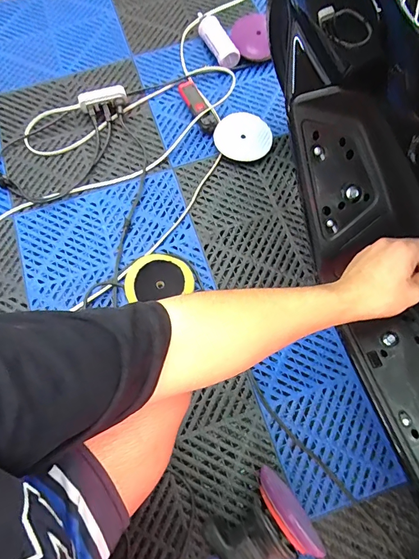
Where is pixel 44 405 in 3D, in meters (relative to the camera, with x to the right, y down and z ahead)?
(-0.103, 0.078, 0.241)

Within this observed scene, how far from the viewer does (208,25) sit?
1070mm

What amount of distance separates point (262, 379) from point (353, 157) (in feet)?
1.533

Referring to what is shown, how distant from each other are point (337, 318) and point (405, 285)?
0.276ft

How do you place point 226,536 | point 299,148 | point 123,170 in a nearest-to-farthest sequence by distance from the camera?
point 299,148 → point 226,536 → point 123,170

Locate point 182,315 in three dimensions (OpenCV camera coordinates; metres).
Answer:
(-0.024, 0.033, 0.354)

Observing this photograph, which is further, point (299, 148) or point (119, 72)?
point (119, 72)

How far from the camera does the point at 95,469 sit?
37.0 cm

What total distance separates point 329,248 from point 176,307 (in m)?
0.255

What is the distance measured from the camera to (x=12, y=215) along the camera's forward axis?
0.928 metres

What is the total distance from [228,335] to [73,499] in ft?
0.687

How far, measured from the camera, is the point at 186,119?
3.315 feet

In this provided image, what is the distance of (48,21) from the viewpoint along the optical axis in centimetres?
120.8

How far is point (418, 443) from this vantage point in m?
0.463

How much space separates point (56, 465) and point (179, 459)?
0.431 metres

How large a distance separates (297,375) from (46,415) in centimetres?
60.9

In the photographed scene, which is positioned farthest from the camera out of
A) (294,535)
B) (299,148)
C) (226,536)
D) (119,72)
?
(119,72)

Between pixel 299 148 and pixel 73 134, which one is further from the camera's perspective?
pixel 73 134

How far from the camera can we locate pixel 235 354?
1.205ft

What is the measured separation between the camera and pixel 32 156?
994mm

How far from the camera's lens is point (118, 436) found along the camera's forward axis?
0.376m

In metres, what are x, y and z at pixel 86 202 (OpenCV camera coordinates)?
(-0.302, -0.189, 0.946)

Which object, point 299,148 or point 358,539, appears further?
point 358,539
